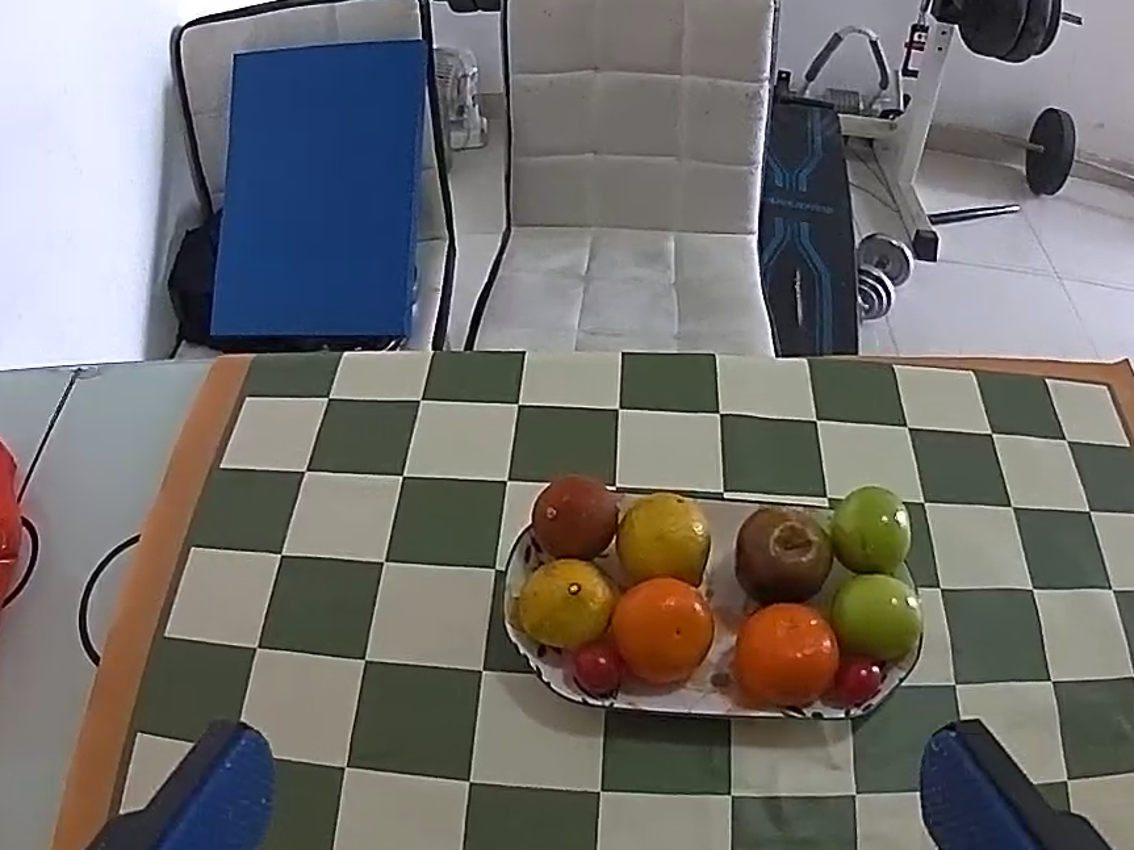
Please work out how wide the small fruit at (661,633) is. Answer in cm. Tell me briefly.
5.9 cm wide.
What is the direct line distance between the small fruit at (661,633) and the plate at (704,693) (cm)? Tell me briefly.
Roughly 5.5 cm.
